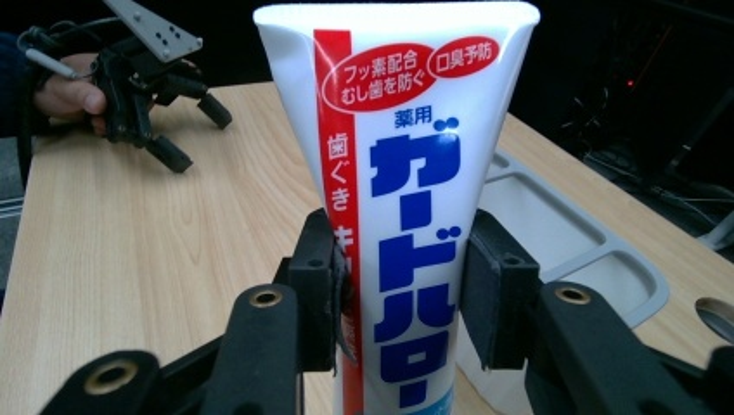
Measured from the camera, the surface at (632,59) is 65.4 inches away.
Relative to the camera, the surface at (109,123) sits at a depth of 13.4 inches.
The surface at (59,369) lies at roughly 9.2 inches from the camera.
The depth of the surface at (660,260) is 14.6 inches.
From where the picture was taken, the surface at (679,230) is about 16.2 inches away.
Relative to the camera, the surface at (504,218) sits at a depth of 10.5 inches.
